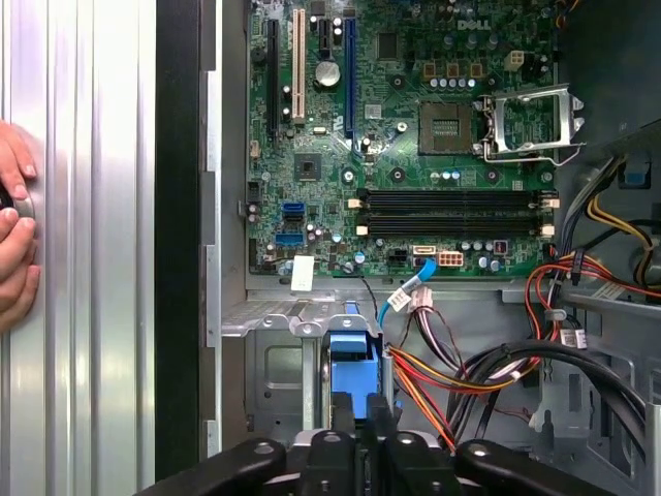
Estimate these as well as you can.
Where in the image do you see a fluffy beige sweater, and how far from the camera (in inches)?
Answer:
can't see any fluffy beige sweater
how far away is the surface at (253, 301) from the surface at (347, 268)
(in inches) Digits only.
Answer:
3.1
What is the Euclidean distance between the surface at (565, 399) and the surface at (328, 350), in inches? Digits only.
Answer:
7.6
